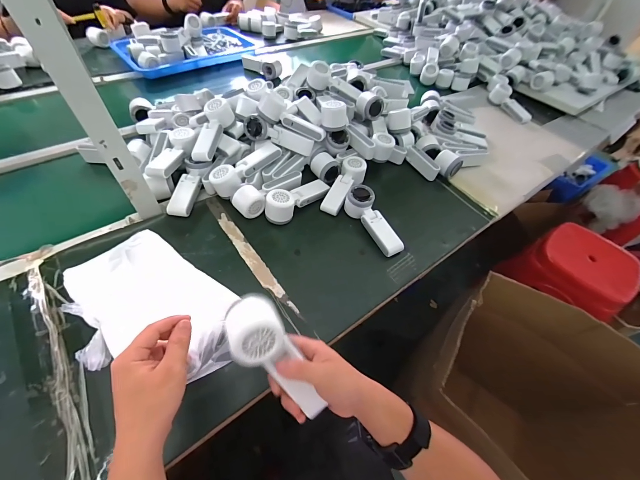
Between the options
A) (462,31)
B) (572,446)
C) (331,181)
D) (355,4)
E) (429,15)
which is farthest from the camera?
(355,4)

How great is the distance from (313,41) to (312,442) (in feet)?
5.05

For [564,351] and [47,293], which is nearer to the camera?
[47,293]

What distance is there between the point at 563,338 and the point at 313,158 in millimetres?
850

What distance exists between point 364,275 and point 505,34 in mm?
1160

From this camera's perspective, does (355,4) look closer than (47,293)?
No

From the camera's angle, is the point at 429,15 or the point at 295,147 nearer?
the point at 295,147

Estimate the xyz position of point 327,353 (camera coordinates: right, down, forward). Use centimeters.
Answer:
(1.0, 14.2, 35.5)

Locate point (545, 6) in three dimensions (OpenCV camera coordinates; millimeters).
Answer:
(933, -965, 1170)

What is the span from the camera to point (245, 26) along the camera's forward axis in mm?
1325

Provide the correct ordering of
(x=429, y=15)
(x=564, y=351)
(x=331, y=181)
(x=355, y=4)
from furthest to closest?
(x=355, y=4) → (x=429, y=15) → (x=564, y=351) → (x=331, y=181)

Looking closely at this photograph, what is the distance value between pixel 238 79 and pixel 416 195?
32.40 inches

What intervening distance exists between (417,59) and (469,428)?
1194mm

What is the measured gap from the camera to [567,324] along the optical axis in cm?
75.0

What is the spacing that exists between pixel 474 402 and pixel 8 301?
1.44 m

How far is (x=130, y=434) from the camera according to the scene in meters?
0.26

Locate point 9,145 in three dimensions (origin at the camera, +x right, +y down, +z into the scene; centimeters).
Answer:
(-169.5, -51.5, 154.6)

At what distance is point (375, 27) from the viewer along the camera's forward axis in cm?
142.1

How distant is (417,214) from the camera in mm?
690

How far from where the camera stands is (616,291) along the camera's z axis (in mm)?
794

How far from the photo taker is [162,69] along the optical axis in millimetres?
938

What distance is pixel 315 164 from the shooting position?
68.3cm

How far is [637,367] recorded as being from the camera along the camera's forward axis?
0.67 meters
